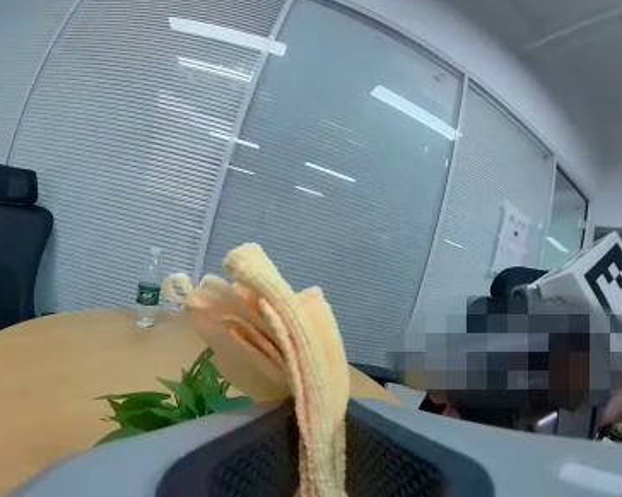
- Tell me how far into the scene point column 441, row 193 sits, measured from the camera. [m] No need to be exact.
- 1.4 m
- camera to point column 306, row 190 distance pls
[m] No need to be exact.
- 1.2 m
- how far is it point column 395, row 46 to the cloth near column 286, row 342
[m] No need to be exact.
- 1.8 m
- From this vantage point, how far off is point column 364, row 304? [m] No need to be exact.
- 1.3 m
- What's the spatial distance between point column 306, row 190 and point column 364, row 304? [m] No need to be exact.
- 0.6 m
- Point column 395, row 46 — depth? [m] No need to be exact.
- 1.3 m
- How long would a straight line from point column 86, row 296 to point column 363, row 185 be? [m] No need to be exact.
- 1.4 m
